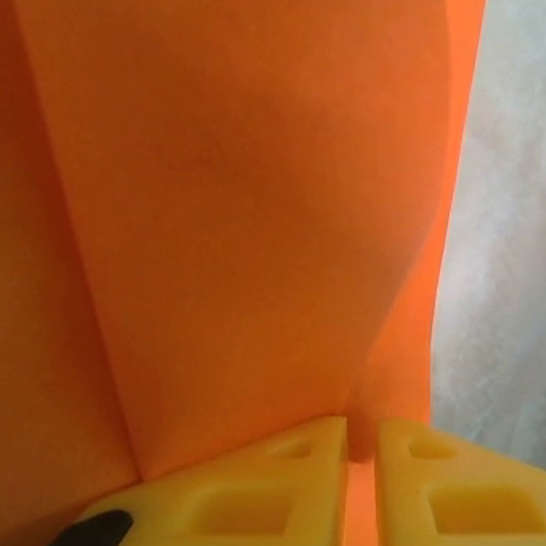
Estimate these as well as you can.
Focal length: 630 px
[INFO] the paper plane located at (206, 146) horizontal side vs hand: Left.
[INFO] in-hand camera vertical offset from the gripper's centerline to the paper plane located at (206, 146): 5.0 cm up.
